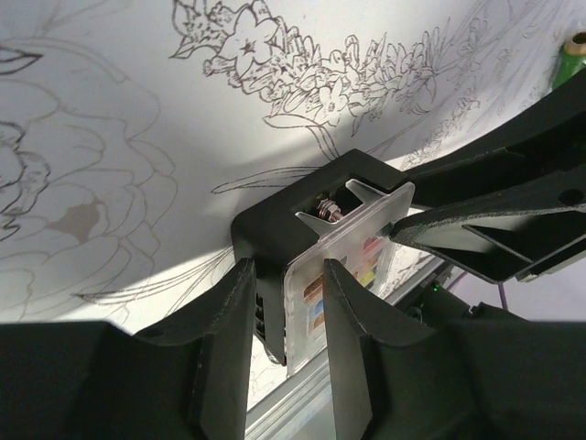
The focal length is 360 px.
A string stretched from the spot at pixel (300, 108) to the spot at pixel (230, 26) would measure 2 inches.
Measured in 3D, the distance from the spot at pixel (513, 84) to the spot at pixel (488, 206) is 9 inches.
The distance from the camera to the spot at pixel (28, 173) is 3 inches.
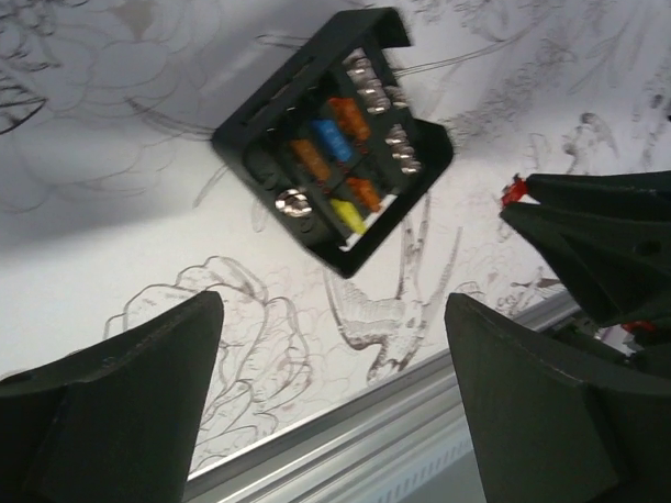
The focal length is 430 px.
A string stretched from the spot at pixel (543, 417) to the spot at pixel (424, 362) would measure 11 inches.
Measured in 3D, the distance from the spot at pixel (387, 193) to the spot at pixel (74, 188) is 5 inches.
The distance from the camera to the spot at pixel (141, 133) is 6 inches.
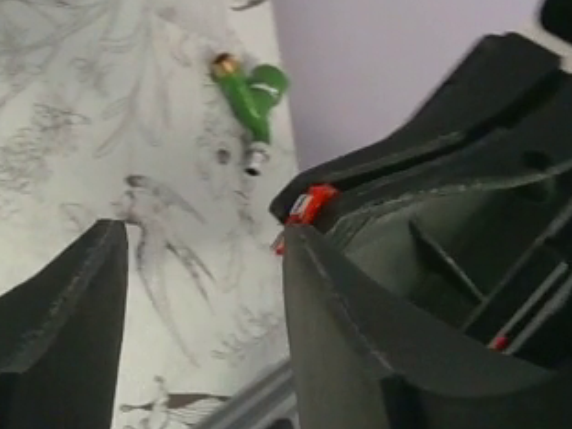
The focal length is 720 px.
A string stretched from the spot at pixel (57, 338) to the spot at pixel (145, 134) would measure 18 inches.
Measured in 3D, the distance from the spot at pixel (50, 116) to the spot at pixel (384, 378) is 16 inches.
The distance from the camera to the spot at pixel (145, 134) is 21 inches.
